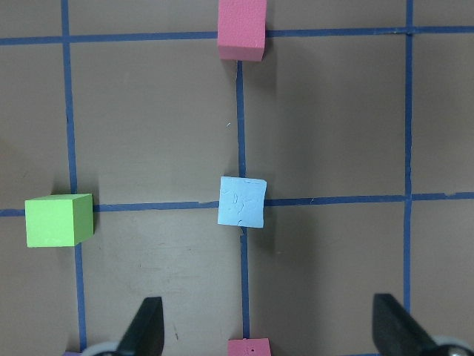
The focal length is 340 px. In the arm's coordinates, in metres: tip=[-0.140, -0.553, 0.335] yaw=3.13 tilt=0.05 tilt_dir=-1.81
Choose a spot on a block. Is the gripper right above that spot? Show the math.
Block: pixel (60, 220)
Where the gripper would land: (246, 210)
Offset right in the picture ≈ -0.244 m
Offset up in the picture ≈ -0.010 m
Picture right, in the arm's axes = (cos(yaw), sin(yaw)) = (cos(3.13), sin(3.13)) = (-1.000, 0.012)
Picture up, in the arm's axes = (-sin(yaw), cos(yaw)) = (-0.012, -1.000)
Move = offset right × picture right + offset up × picture up = -0.244 × (-1.000, 0.012) + (-0.010) × (-0.012, -1.000) = (0.244, 0.007) m
Goal = tip + move = (-0.140, -0.553) + (0.244, 0.007) = (0.104, -0.546) m
Distance to move = √(0.244² + 0.007²) = 0.244 m
Lined up (within 0.02 m)? 0.244 ≥ 0.02, so no
